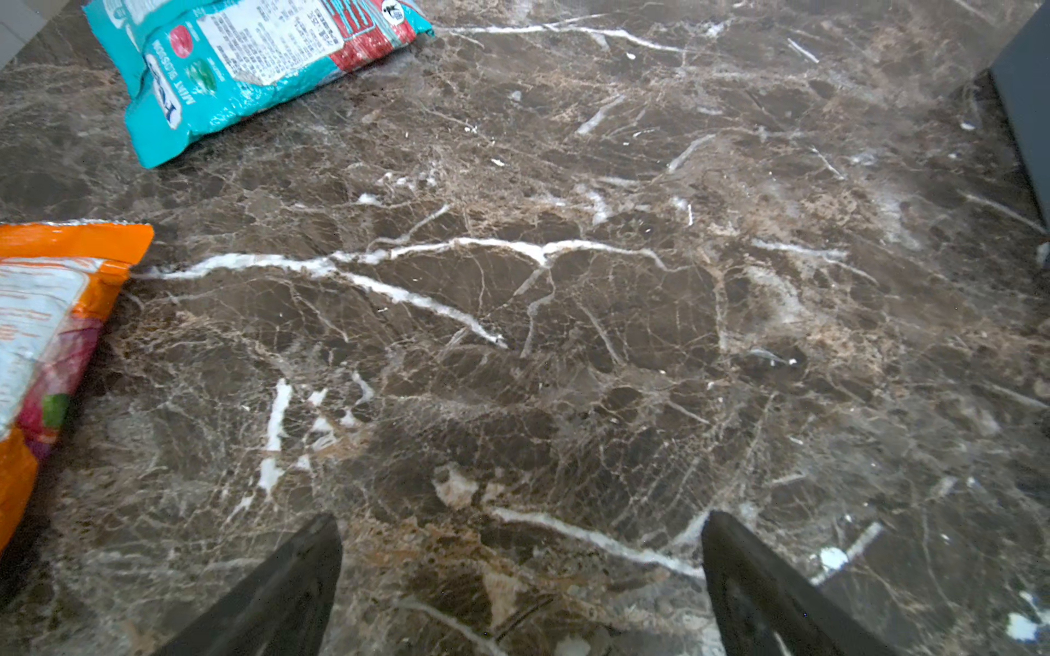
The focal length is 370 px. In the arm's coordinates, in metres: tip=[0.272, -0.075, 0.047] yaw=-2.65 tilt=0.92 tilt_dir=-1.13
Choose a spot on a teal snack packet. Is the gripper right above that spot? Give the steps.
Teal snack packet: at (250, 62)
Going straight down, the gripper lands at: (514, 529)
Gap right in the image ≈ -0.135 m
Gap up in the image ≈ 0.199 m
Image right, in the arm's axes = (cos(yaw), sin(yaw)) = (cos(-2.65), sin(-2.65)) = (-0.882, -0.472)
Image up, in the arm's axes = (-sin(yaw), cos(yaw)) = (0.472, -0.882)
Move = gap right * image right + gap up * image up = -0.135 * (-0.882, -0.472) + 0.199 * (0.472, -0.882) = (0.213, -0.112) m
Goal = tip + move = (0.272, -0.075) + (0.213, -0.112) = (0.485, -0.187) m
Length of the move = sqrt(0.213^2 + (-0.112)^2) = 0.241 m
Lined up (within 0.02 m)? 0.241 >= 0.02, so no
